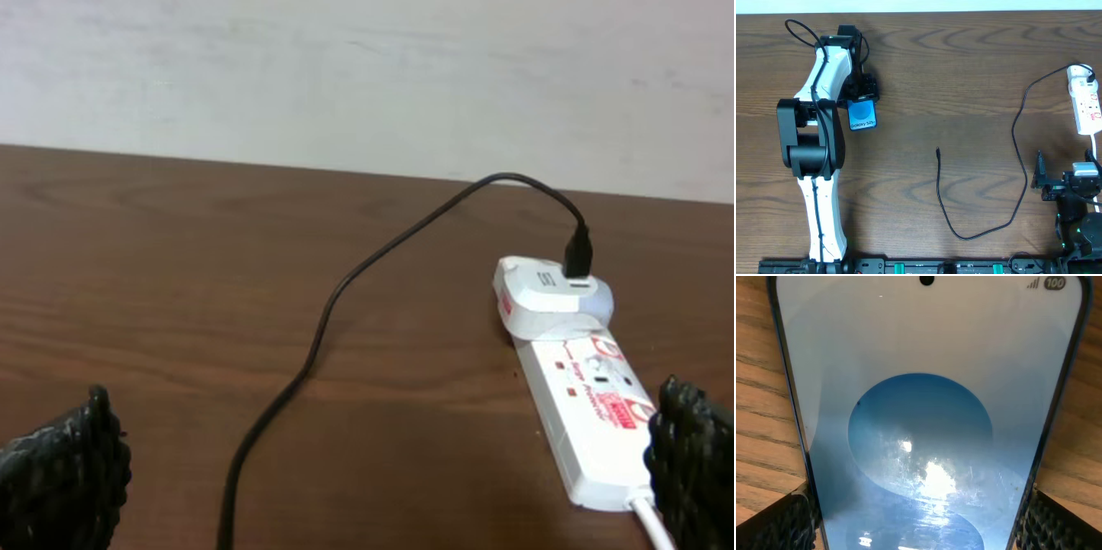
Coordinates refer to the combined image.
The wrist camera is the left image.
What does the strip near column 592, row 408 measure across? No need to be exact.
7 cm
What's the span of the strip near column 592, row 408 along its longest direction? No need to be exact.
16 cm
